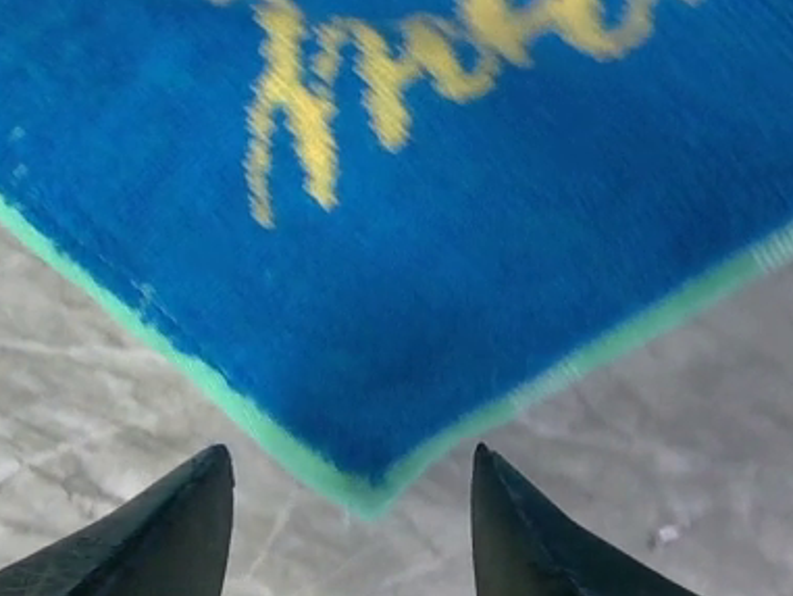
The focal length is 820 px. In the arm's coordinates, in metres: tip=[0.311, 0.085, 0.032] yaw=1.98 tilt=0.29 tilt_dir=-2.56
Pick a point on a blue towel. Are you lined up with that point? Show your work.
Blue towel: at (394, 142)
Going straight down, the gripper lands at: (355, 406)
Error right in the image ≈ 0.007 m
Error up in the image ≈ 0.055 m
Image right, in the arm's axes = (cos(yaw), sin(yaw)) = (cos(1.98), sin(1.98)) = (-0.398, 0.917)
Image up, in the arm's axes = (-sin(yaw), cos(yaw)) = (-0.917, -0.398)
Move = error right × image right + error up × image up = 0.007 × (-0.398, 0.917) + 0.055 × (-0.917, -0.398) = (-0.053, -0.015) m
Goal = tip + move = (0.311, 0.085) + (-0.053, -0.015) = (0.258, 0.070) m
Distance to move = √((-0.053)² + (-0.015)²) = 0.055 m
Lined up (within 0.02 m)? 0.055 ≥ 0.02, so no
